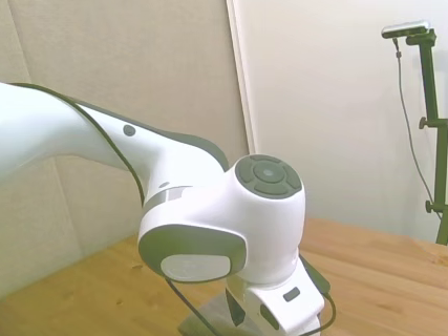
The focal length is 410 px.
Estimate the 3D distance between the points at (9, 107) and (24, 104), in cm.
1.8
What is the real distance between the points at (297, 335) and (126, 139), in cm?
29.4
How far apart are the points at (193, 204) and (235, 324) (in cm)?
32.1
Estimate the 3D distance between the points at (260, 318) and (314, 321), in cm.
8.0
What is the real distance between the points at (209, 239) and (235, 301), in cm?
24.4
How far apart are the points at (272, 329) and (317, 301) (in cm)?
7.9
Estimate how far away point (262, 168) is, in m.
0.416
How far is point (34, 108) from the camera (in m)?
0.370
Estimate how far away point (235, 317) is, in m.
0.628
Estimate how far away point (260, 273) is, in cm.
45.6
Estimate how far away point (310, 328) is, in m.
0.478
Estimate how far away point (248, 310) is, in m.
0.554
